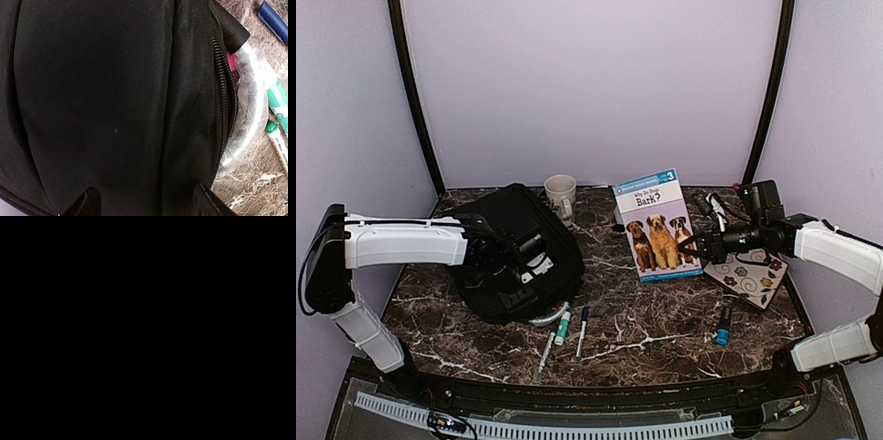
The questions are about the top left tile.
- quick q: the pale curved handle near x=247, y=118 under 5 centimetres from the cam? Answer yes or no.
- no
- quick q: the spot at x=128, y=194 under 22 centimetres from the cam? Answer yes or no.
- yes
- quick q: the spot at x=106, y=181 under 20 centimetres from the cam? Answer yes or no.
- yes
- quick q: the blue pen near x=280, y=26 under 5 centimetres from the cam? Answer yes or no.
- no
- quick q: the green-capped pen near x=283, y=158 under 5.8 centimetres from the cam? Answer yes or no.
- no
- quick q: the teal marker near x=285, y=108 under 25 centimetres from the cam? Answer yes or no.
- yes
